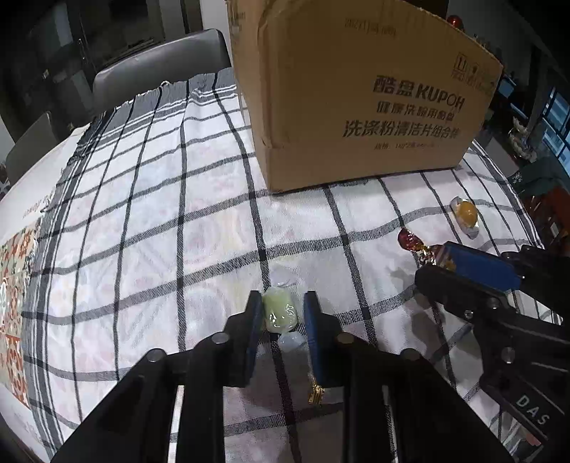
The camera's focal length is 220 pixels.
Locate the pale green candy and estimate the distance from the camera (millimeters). <279, 315>, 123mm
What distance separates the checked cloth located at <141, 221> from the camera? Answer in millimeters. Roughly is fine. approx. 164mm
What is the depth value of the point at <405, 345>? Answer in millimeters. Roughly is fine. approx. 117mm
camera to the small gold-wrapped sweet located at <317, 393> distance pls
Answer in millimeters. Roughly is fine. approx. 104mm
